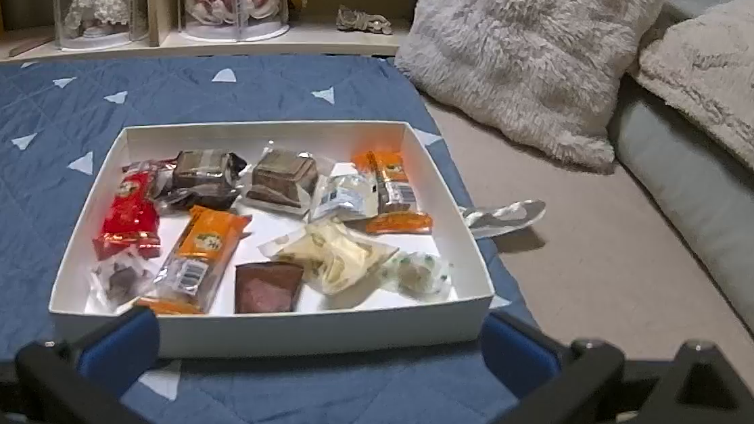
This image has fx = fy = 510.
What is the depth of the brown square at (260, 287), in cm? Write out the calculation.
True size ≈ 5.2 cm
Opposite edges: (234, 287), (301, 287)
Size in the image = 301 − 234 = 67 px
Depth = focal length × true size / size in the image = 510 × 5.2 / 67 = 39.6 cm
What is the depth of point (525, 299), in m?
0.429
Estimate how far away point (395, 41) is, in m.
0.851
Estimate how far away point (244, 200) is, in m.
0.495
